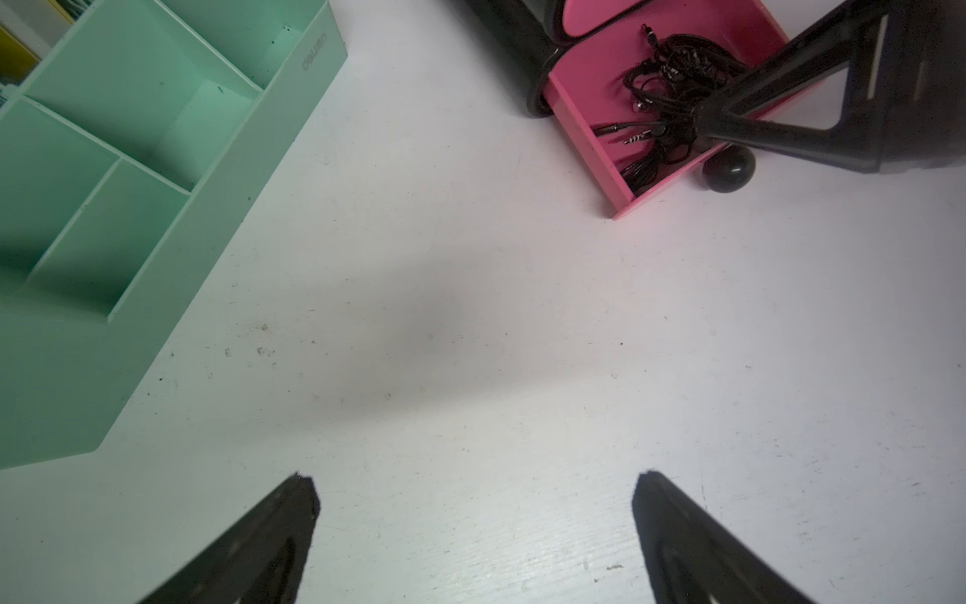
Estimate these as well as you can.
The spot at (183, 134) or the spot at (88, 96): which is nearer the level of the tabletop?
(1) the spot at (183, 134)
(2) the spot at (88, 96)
1

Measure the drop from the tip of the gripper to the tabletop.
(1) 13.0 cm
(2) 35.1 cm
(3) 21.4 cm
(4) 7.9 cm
1

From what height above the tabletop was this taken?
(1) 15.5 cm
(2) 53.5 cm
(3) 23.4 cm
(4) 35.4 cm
3

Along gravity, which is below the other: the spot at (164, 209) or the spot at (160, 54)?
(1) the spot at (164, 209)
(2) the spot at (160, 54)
1

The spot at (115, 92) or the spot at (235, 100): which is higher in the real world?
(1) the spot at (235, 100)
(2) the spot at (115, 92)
2

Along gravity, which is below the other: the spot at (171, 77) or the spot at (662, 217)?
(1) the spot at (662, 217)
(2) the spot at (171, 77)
1

